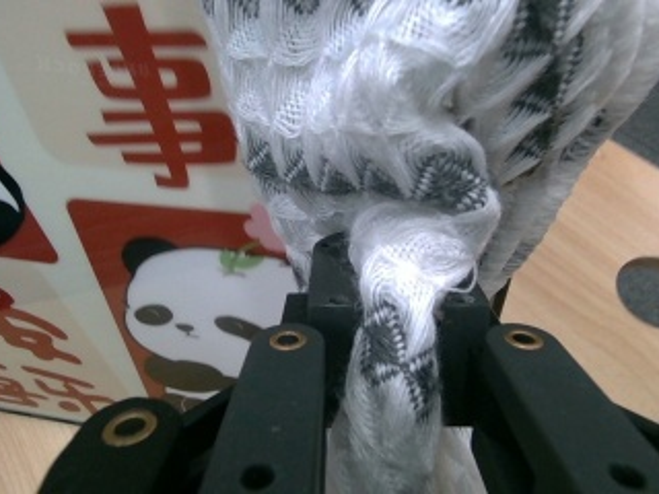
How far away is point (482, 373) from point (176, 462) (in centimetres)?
4.7

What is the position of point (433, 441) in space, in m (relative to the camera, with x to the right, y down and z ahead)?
(0.017, 0.032, 0.072)

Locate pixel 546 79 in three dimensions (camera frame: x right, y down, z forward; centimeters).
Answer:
(3.2, -2.5, 6.5)

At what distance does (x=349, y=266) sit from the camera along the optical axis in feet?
0.286

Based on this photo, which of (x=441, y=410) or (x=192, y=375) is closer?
(x=441, y=410)

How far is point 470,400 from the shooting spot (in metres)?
0.078

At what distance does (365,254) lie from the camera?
0.265 ft

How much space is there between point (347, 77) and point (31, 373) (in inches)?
9.86

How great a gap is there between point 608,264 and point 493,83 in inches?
10.75

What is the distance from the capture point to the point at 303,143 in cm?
8.0

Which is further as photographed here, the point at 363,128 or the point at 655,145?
the point at 655,145

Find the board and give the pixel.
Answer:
[114,155]

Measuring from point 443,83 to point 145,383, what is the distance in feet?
0.687

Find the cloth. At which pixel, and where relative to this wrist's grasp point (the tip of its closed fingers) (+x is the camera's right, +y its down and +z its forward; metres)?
(402, 124), offset (-0.001, -0.025, -0.044)

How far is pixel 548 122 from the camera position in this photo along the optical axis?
0.071 meters

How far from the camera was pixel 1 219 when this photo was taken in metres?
0.155

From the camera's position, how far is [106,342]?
0.199 m

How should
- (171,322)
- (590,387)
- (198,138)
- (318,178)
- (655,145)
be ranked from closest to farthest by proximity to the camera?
(590,387) < (318,178) < (198,138) < (171,322) < (655,145)

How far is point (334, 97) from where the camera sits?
72mm
